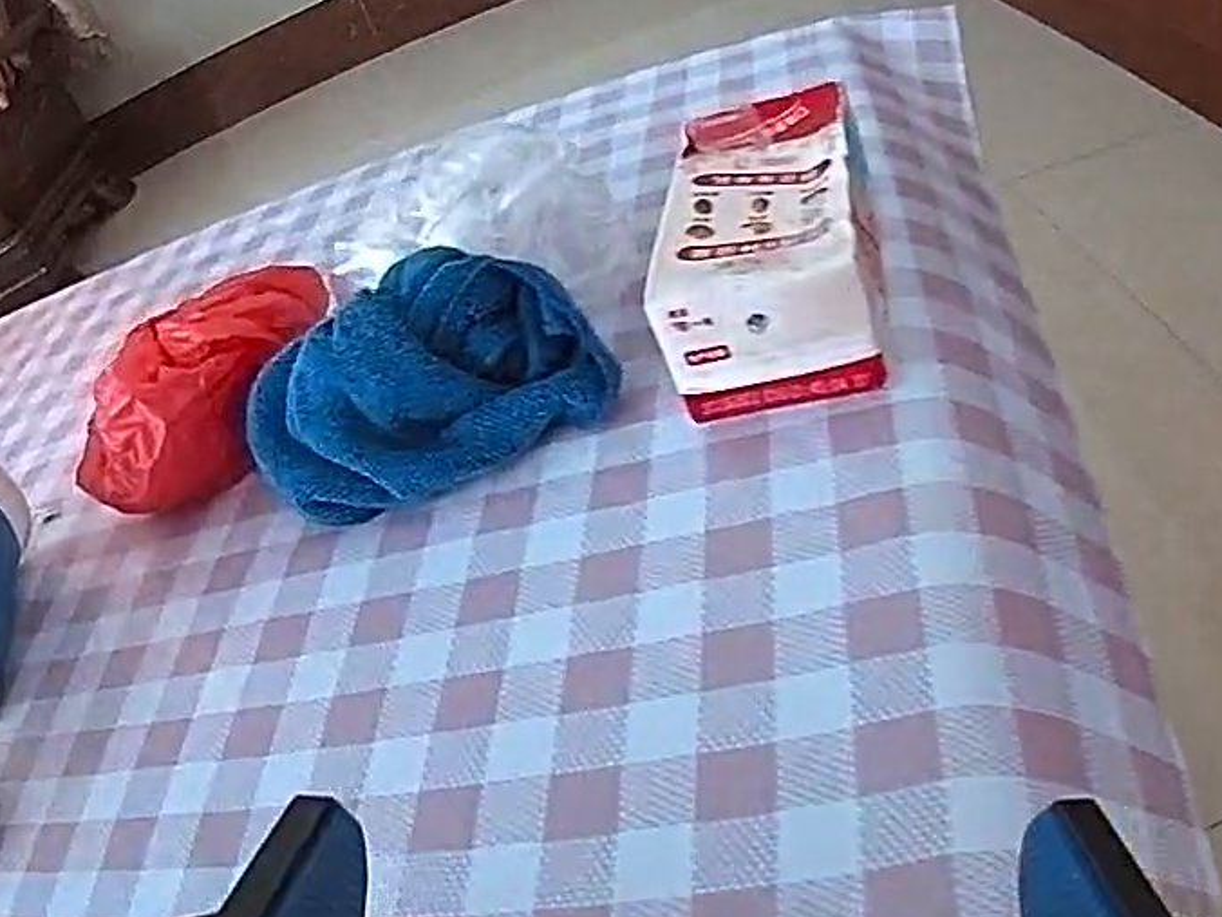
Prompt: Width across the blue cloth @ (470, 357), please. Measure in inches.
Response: 2.2

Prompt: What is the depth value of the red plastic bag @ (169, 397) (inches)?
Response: 11.5

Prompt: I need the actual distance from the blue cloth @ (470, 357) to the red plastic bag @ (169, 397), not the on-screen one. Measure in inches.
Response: 3.7

